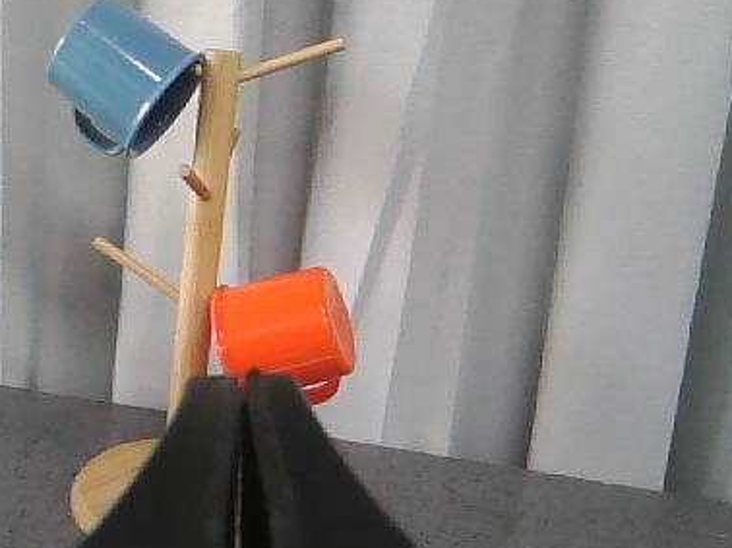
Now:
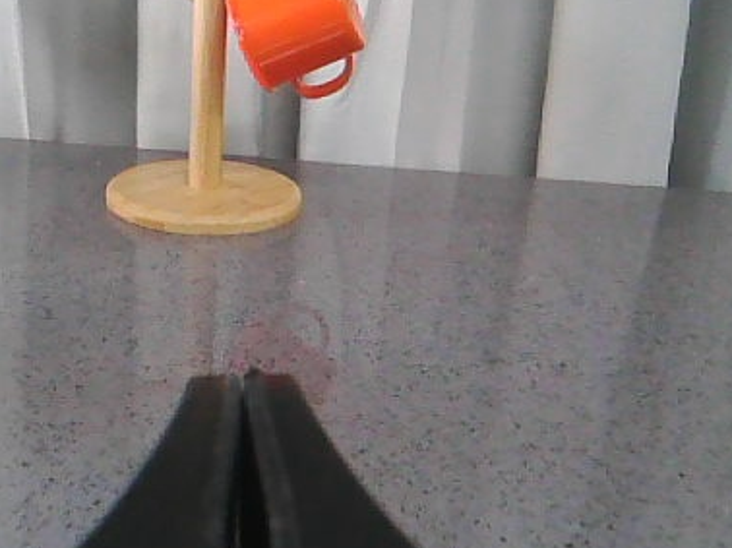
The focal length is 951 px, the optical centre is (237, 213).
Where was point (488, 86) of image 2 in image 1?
[482, 369]
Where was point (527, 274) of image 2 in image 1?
out of view
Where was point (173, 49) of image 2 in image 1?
[157, 306]
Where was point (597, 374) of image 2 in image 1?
out of view
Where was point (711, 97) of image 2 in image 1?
[712, 401]
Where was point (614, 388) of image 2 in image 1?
out of view
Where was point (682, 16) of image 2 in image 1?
[683, 325]
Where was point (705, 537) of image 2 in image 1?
out of view
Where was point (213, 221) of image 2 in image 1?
out of view
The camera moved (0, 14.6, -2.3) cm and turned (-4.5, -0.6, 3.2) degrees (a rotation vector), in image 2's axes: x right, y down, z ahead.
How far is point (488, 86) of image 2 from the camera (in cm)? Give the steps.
Same point in image 1: (482, 369)
Lens distortion: small
With the camera's turn undone = (482, 369) rotated by (4.5, 0.6, -3.2) degrees = (497, 279)
Shift in y = 279 - 86 = 193 px
Pixels from centre = 279 - 213 = 66 px
Depth = (focal length * move down - pixels from centre * move ahead) / shift = (951 * 14.6 - 66 * (-2.3)) / 193 = (13884.6 - (-151.8)) / 193 = 14036.4 / 193 = 72.7 cm
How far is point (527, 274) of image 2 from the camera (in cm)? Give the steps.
Same point in image 1: out of view, so can't triangulate
Depth by eye ≈ 55.0 cm
